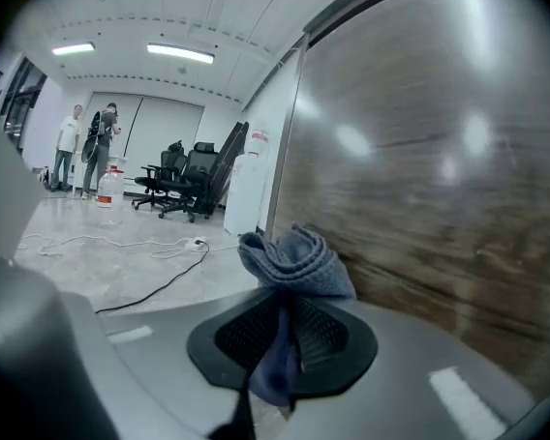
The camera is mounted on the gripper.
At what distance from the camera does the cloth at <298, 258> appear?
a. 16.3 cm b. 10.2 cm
b
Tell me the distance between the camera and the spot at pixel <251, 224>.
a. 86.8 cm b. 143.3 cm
b
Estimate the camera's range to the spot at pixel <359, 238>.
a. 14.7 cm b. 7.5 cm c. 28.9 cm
b
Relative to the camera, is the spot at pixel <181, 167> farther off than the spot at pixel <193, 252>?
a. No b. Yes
b
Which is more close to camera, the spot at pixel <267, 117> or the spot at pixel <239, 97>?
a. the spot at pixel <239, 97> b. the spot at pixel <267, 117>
b
